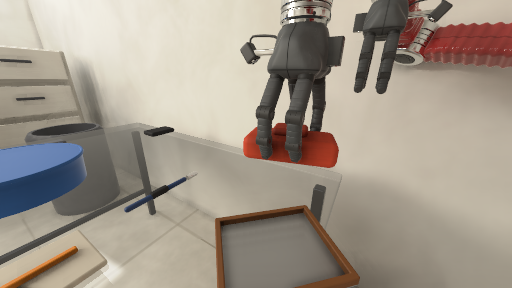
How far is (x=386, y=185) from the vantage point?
29.57 inches

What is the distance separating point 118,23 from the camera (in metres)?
1.386

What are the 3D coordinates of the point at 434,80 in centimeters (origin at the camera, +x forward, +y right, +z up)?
(59.2, 57.8, 20.6)

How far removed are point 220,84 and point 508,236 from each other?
1303mm

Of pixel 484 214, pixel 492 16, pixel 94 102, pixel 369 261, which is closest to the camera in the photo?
pixel 492 16

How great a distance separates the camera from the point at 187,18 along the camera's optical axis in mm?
1036

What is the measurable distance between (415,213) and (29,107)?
2.741 metres

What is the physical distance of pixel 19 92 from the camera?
1.486 m

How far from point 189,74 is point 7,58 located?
153.2 cm

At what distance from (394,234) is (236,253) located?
79.9cm

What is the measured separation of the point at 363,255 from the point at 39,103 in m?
2.660

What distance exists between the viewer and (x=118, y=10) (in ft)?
4.400

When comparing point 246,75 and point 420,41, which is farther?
point 246,75

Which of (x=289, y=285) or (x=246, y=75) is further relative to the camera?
(x=246, y=75)

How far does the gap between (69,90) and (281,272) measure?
2.412 metres

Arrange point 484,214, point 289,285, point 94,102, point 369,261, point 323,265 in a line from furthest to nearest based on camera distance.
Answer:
point 94,102 → point 369,261 → point 484,214 → point 323,265 → point 289,285

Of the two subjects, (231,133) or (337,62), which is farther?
(231,133)

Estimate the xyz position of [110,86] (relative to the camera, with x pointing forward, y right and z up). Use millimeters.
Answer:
(1733, -1380, 546)

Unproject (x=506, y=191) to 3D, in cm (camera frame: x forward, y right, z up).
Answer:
(57.9, 79.3, -15.0)

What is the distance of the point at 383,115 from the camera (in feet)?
2.260

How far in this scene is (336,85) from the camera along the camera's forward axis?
74.2cm

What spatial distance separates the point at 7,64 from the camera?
1.412 m

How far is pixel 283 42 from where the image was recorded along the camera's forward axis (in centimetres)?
20.1
